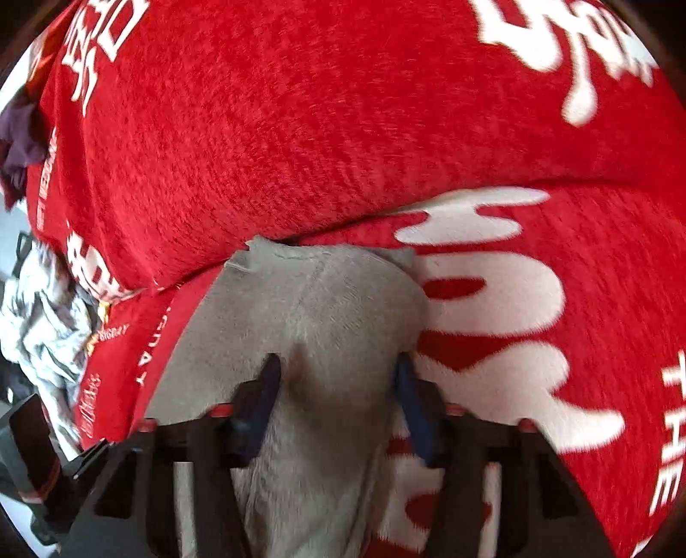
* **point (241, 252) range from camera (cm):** 26
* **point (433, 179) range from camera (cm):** 16
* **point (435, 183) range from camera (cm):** 16
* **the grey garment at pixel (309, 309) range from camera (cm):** 16
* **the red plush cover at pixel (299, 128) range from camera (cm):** 14
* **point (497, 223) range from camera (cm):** 17
